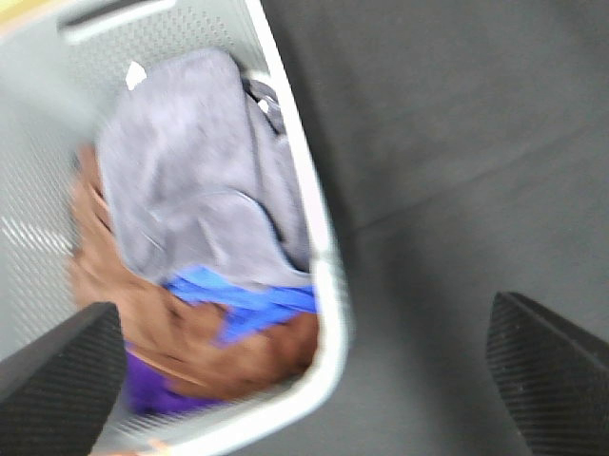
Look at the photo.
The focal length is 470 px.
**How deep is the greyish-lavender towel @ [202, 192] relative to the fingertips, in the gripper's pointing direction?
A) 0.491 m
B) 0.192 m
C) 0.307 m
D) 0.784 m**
C

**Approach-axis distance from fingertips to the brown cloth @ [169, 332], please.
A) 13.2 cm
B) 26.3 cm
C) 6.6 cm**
B

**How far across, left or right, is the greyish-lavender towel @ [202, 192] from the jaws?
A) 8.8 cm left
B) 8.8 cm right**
A

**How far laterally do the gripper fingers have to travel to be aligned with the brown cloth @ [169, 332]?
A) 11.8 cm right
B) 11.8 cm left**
B

